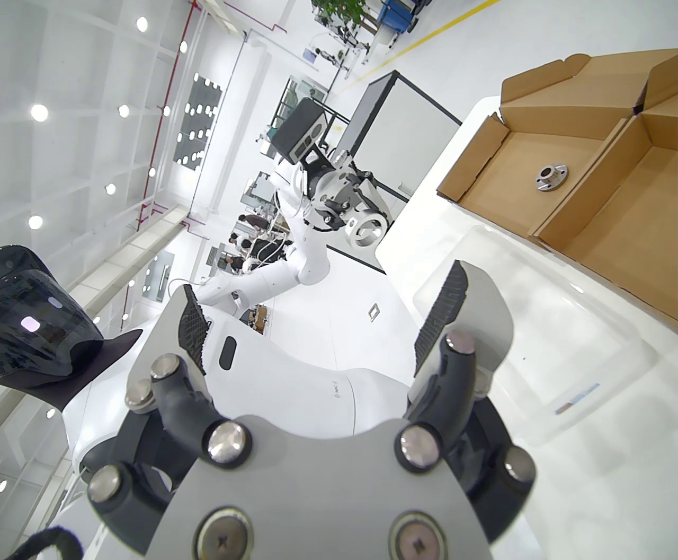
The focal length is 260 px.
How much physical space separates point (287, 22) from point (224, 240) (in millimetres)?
4646

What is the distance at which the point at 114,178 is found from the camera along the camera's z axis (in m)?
4.403

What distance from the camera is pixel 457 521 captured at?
0.045m

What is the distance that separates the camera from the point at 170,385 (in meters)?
0.070

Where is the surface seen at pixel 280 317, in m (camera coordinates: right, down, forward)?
(-0.906, 0.904, 5.271)

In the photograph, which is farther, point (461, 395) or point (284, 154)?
point (284, 154)

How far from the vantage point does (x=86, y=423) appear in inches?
12.83

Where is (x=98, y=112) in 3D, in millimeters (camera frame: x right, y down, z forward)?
(-3244, -2338, 3472)

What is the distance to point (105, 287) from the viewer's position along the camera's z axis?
177.50 inches

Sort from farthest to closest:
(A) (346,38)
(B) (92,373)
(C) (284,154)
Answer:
(A) (346,38), (B) (92,373), (C) (284,154)

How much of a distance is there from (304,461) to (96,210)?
590.7 cm

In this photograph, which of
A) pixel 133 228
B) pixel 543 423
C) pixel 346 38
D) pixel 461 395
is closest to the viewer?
pixel 461 395

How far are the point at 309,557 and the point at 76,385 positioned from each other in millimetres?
514

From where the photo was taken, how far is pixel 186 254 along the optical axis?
5.918 m

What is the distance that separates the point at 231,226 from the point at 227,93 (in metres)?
2.726

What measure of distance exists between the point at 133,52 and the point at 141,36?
266 millimetres

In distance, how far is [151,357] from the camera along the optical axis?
0.272 feet

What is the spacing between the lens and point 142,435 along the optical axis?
67 millimetres

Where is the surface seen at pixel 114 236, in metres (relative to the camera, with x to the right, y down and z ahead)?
(-4.162, -0.752, 4.983)

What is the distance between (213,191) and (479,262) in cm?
619.5

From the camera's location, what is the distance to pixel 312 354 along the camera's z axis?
3.508 m

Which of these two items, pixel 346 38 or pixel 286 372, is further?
pixel 346 38

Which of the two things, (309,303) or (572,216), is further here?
(309,303)
